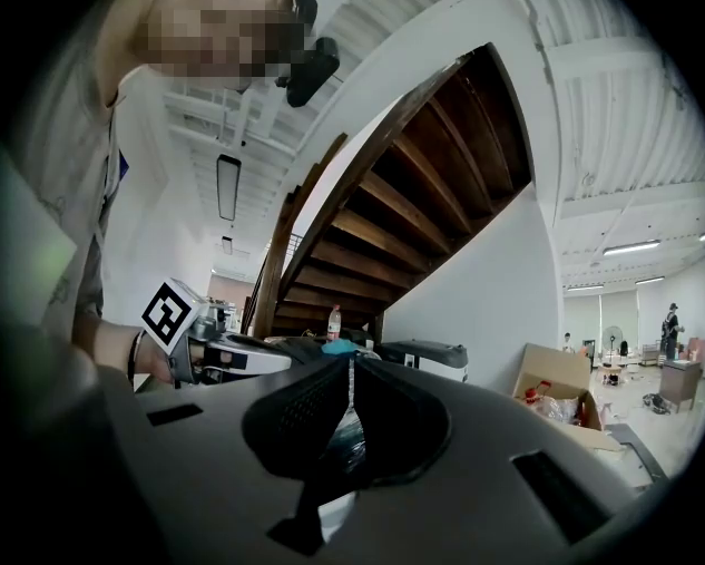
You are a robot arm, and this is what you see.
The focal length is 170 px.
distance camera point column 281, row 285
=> 1.39 metres.
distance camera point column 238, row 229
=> 2.93 metres.
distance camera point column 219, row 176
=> 1.12 metres.
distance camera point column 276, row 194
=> 1.88 metres.
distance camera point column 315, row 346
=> 0.82 metres.
